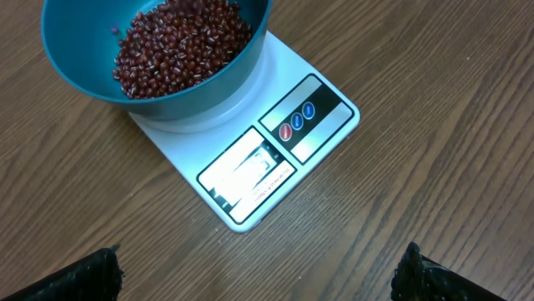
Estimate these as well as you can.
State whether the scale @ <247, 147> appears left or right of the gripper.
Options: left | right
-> left
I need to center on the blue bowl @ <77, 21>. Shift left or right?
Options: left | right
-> left
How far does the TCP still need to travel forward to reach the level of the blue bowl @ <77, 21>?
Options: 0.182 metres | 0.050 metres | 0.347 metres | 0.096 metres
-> 0.182 metres
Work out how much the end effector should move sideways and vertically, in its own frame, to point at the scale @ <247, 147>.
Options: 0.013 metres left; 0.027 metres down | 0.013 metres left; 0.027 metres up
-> 0.013 metres left; 0.027 metres down
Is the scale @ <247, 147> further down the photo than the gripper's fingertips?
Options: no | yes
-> no
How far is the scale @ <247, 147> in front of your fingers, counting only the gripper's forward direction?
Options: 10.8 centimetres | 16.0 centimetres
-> 16.0 centimetres
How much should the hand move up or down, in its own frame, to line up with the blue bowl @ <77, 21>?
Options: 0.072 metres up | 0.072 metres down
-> 0.072 metres up
